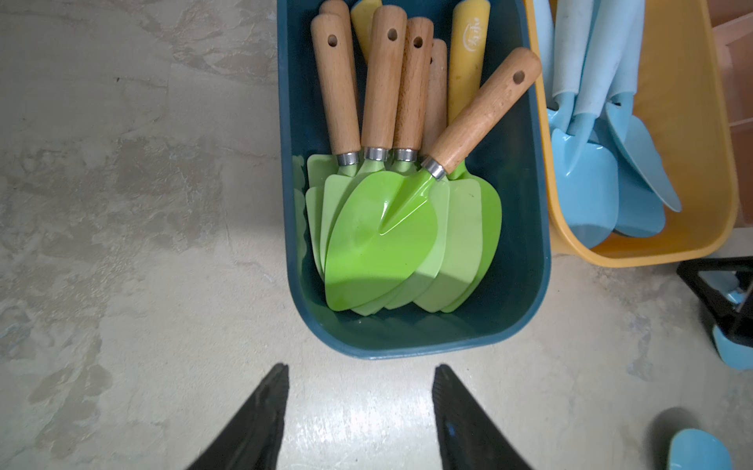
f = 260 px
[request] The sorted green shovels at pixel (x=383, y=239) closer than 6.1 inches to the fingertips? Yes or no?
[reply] yes
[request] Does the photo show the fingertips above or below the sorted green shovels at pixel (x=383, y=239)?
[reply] below
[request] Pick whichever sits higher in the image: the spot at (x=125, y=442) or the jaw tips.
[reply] the jaw tips
